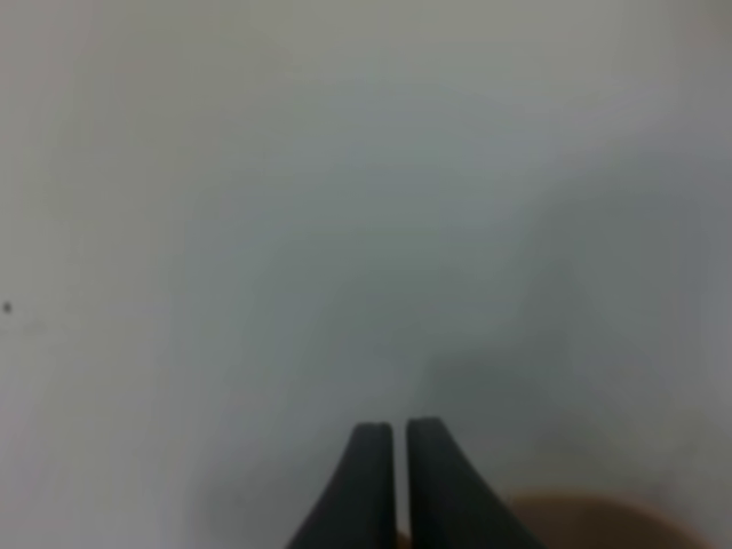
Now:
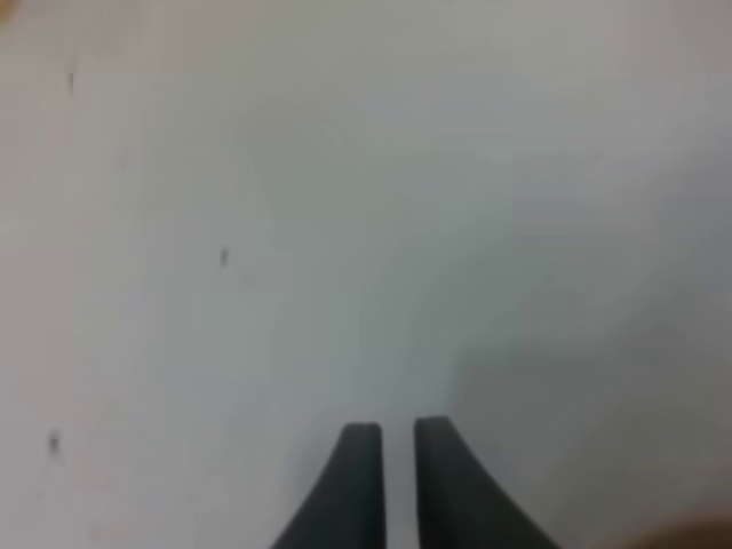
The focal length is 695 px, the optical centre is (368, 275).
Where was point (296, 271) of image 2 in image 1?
[88, 317]
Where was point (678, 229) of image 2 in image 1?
[452, 255]
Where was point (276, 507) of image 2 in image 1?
out of view
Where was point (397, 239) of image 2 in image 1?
[193, 278]
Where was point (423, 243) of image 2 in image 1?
[220, 280]
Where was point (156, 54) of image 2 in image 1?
out of view
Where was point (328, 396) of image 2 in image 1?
[126, 443]
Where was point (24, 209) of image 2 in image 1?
out of view
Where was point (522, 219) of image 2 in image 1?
[314, 252]
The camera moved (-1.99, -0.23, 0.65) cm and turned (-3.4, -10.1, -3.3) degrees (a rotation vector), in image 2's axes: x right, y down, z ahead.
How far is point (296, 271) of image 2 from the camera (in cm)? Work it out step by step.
In image 1: (88, 317)
Lens distortion: small
Without the rotation = (88, 317) rotated by (3.4, 10.1, 3.3) degrees = (222, 263)
Shift in x = 222 − 296 = -74 px
Pixels from centre = 222 − 368 = -146 px
Depth = (focal length × move right − pixels from centre × move ahead) ÷ shift = (695 × (-1.99) − (-146) × 0.65) ÷ (-74) = (-1383.05 − (-94.9)) ÷ (-74) = -1288.15 ÷ (-74) = 17.4 cm
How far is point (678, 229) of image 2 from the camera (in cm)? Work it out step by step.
In image 1: (452, 255)
Lens distortion: small
Without the rotation = (452, 255) rotated by (3.4, 10.1, 3.3) degrees = (583, 221)
Shift in x = 583 − 678 = -95 px
Pixels from centre = 583 − 368 = 215 px
Depth = (focal length × move right − pixels from centre × move ahead) ÷ shift = (695 × (-1.99) − 215 × 0.65) ÷ (-95) = (-1383.05 − 139.75) ÷ (-95) = -1522.8 ÷ (-95) = 16.0 cm
